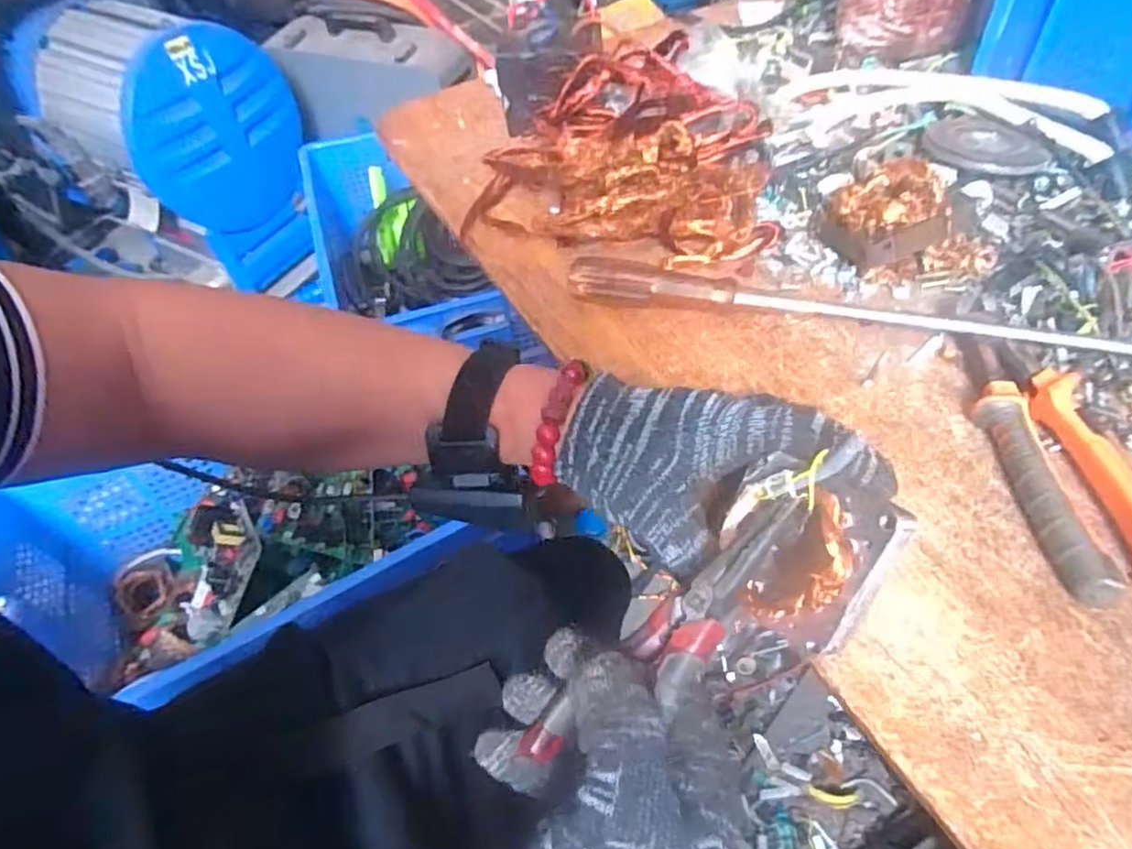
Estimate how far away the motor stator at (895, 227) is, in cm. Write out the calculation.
Edges: (821, 237), (981, 237)
Real size ~ 10.5 cm
Size in the image = 981 - 821 = 160 px
Focal length ~ 650 px
Depth = focal length * real size / size in the image = 650 * 10.5 / 160 = 42.7 cm
